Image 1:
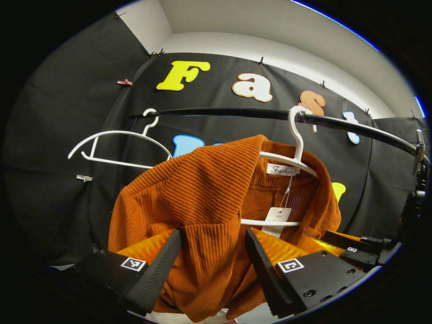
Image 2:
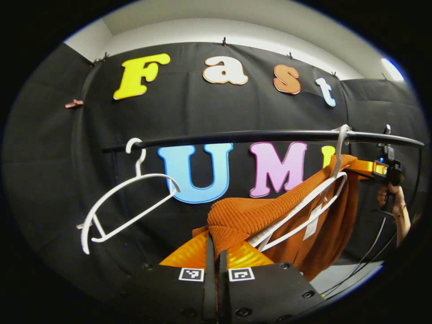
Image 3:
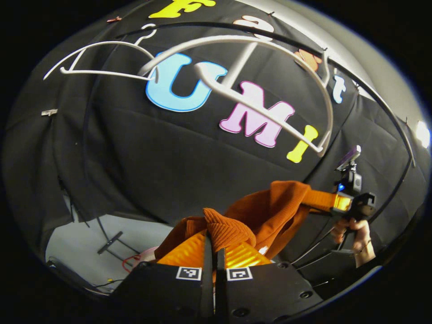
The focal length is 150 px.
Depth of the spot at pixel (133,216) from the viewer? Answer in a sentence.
The spot at pixel (133,216) is at a depth of 94.6 cm.
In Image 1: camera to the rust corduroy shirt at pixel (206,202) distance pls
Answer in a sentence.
The rust corduroy shirt at pixel (206,202) is at a depth of 12.8 cm.
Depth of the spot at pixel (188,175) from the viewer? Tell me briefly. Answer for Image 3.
The depth at the spot at pixel (188,175) is 76.6 cm.
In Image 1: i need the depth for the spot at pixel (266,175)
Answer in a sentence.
As far as I can tell, the spot at pixel (266,175) is 18.5 cm from the camera.
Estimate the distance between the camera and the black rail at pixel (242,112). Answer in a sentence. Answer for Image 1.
The range from the camera to the black rail at pixel (242,112) is 22.5 cm.
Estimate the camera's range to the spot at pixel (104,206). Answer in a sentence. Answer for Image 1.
The distance from the camera to the spot at pixel (104,206) is 67.5 cm.
